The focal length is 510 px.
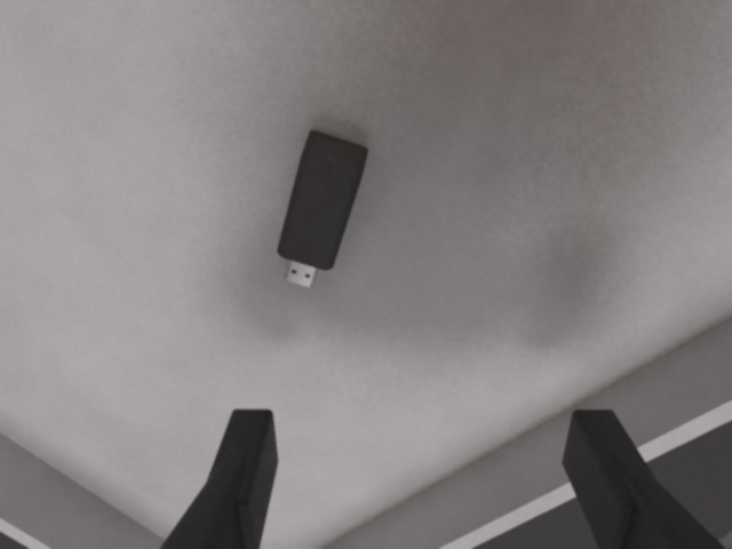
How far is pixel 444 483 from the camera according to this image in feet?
0.553

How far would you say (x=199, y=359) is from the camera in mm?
152

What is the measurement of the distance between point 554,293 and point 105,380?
0.442 feet

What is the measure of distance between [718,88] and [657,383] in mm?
75

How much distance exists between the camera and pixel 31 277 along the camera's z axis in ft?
0.468

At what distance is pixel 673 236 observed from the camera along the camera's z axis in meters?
0.126

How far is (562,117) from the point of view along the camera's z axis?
115 millimetres

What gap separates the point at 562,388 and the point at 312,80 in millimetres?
109

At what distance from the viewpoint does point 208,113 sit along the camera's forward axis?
0.119 m

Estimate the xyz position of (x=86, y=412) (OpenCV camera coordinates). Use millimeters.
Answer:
(-90, 44, 165)

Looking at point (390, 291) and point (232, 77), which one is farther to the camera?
point (390, 291)

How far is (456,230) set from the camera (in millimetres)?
129

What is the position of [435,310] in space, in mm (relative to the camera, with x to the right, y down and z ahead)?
(19, 10, 140)

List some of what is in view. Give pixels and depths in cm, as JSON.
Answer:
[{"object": "plug", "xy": [320, 205], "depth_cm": 12.2}, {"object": "tray", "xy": [437, 294], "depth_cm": 13.8}]

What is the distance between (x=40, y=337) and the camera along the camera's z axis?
15.2cm

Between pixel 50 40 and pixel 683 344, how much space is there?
0.174 meters

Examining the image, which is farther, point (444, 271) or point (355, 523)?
point (355, 523)

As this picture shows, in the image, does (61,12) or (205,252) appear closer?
(61,12)
